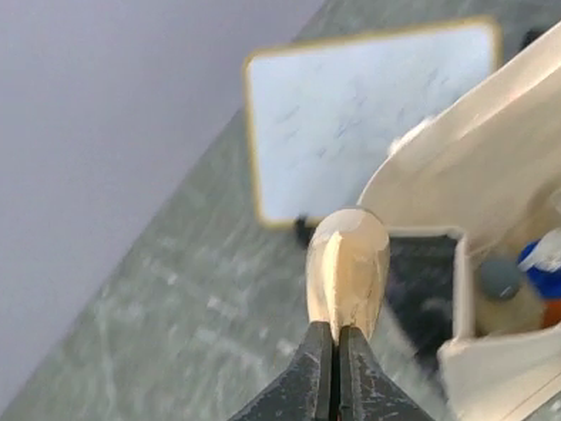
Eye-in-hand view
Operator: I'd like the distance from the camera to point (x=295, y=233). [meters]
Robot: The depth is 0.718m.
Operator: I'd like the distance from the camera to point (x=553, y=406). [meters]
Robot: The depth is 0.509m.
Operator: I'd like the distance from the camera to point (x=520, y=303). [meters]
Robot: The depth is 0.414m.
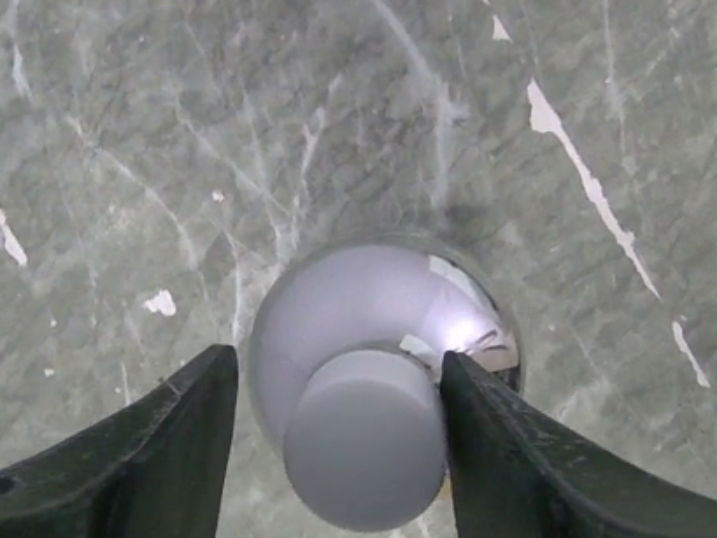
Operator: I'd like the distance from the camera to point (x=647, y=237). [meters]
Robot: The depth is 0.277m.
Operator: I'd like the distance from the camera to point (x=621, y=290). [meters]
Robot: The depth is 0.280m.
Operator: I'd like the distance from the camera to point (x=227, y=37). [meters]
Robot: The depth is 0.282m.
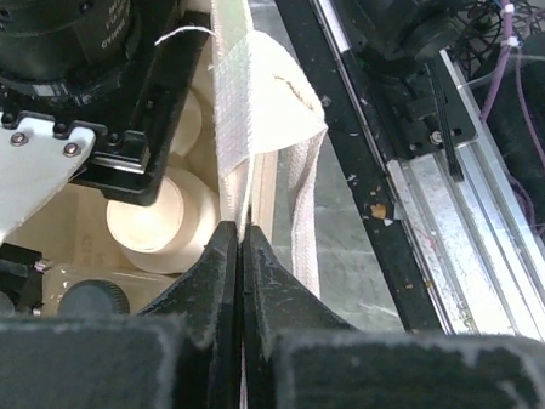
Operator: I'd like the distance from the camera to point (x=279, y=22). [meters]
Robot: The depth is 0.461m.
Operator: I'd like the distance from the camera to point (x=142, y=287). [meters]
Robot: The depth is 0.258m.
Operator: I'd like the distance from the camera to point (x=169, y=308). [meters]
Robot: The depth is 0.084m.
